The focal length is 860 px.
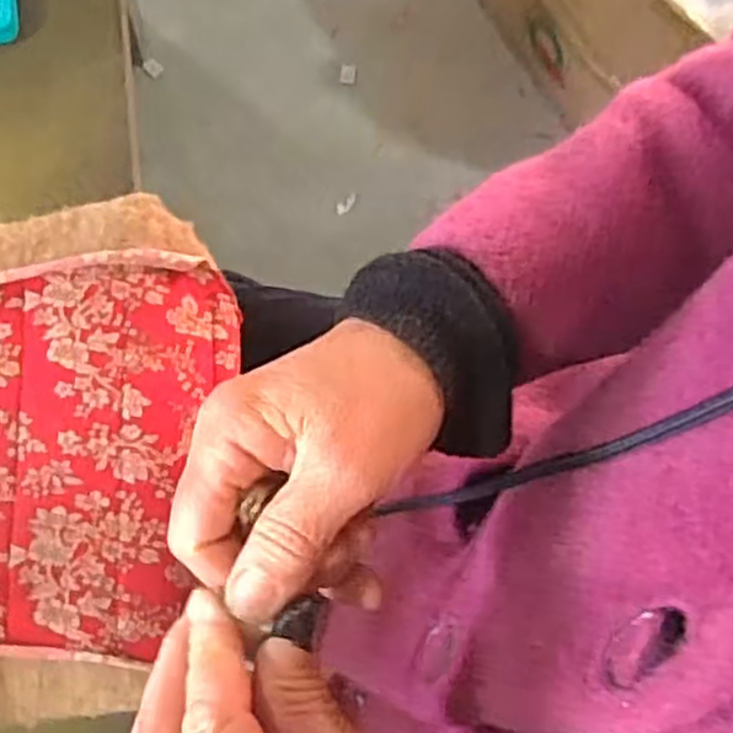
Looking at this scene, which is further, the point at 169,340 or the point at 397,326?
the point at 169,340

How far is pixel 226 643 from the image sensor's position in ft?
0.878

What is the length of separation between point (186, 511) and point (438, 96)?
106.1 cm

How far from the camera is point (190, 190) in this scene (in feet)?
3.777

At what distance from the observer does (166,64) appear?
1.205 metres

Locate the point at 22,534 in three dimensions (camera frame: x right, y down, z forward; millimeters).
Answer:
(-159, 78, 370)

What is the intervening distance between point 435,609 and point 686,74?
0.235 m

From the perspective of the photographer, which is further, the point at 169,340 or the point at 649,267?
the point at 169,340

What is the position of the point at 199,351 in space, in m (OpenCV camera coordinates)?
(-0.084, -0.007, 0.417)

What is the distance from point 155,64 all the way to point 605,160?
3.325ft

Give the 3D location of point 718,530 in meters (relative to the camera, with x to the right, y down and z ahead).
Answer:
(0.092, 0.046, 0.257)

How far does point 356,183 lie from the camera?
1.211 m

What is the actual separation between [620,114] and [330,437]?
17.1 centimetres

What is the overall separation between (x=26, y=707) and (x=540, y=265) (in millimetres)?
279

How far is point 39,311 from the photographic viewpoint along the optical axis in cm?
39.5

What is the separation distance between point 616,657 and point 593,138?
0.617 ft

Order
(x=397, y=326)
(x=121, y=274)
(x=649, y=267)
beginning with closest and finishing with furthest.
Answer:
(x=397, y=326)
(x=649, y=267)
(x=121, y=274)

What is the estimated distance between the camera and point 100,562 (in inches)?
14.57

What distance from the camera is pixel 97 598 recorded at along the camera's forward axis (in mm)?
366

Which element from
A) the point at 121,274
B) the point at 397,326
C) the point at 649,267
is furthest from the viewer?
the point at 121,274

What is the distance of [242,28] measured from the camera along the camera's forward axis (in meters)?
1.244

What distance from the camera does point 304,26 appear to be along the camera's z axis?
1.258 metres

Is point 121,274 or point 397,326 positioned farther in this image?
point 121,274
